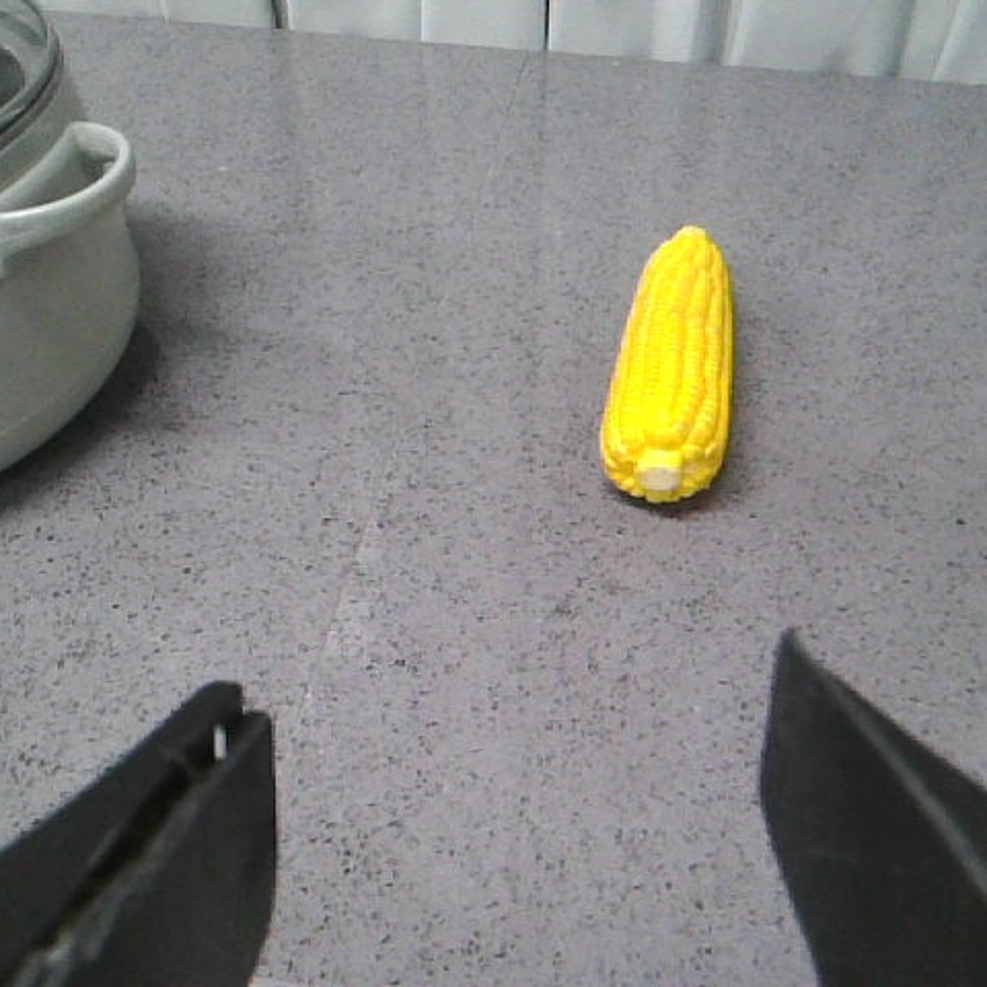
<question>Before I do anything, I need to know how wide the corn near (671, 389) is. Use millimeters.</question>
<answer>47 millimeters</answer>
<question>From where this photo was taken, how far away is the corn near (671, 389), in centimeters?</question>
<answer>39.8 centimeters</answer>
